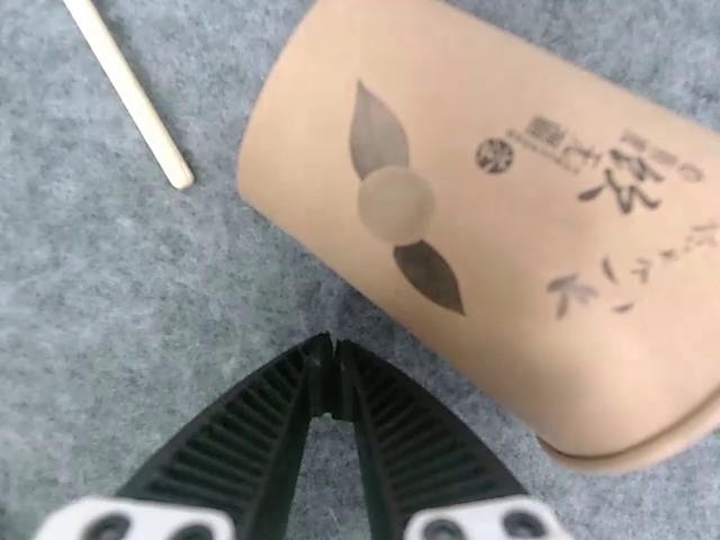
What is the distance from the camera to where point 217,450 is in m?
0.088

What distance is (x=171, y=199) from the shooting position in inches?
5.09

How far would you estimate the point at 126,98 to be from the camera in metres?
0.125

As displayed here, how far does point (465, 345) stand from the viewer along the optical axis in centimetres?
9.2

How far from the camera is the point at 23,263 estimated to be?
0.123m

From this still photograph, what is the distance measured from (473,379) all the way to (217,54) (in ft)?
0.342

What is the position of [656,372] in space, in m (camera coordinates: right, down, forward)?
(0.043, 0.015, 0.076)

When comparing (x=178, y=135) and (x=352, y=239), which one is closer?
(x=352, y=239)

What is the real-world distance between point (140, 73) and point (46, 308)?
0.207 feet

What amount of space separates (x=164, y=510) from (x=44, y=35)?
121 mm

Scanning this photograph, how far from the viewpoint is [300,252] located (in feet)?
0.438

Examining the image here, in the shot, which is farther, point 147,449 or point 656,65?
point 656,65

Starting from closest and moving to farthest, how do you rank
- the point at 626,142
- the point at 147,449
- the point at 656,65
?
1. the point at 626,142
2. the point at 147,449
3. the point at 656,65

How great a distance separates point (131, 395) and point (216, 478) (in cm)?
5.6

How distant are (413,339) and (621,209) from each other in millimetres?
73

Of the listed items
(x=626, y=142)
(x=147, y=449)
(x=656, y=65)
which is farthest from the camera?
(x=656, y=65)

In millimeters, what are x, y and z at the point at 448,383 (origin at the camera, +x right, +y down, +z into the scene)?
(21, 31, 139)

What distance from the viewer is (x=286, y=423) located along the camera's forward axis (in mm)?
95

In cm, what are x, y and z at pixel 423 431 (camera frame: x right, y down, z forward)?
(1.0, 2.9, 9.3)

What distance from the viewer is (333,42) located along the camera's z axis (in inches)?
3.24

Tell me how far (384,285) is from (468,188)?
2.4cm

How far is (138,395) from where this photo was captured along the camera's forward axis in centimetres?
12.6

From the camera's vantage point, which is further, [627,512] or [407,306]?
[627,512]
